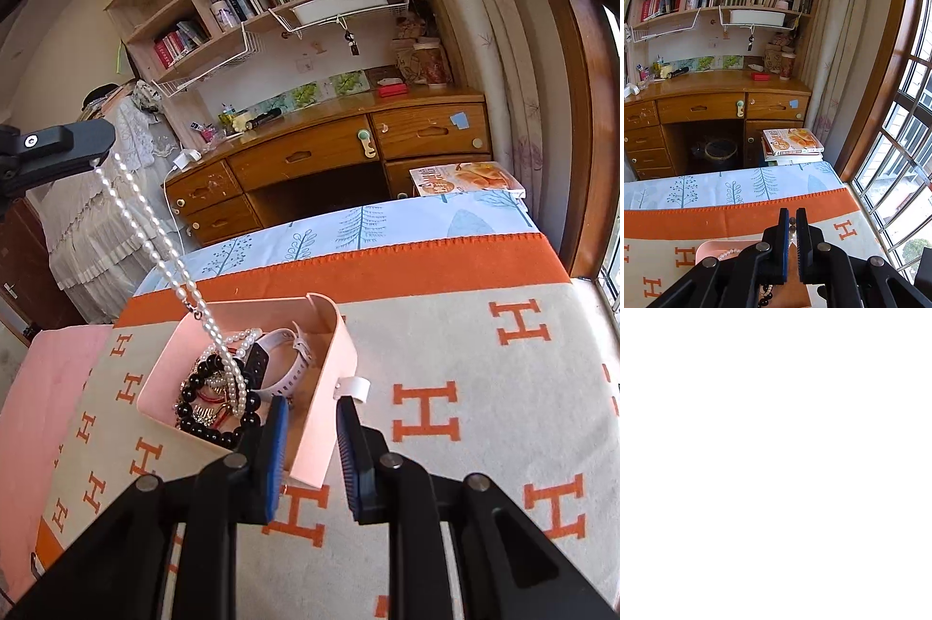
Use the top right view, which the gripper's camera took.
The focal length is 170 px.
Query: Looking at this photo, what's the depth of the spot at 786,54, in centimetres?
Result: Close to 88.9 cm.
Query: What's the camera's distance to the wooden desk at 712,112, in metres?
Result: I'd say 0.825 m.
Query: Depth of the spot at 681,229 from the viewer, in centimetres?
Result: Its depth is about 29.1 cm.
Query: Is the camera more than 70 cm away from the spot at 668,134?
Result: yes
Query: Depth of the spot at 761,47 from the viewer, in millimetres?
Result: About 1094 mm.
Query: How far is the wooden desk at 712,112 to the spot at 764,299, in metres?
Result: Close to 0.830 m.
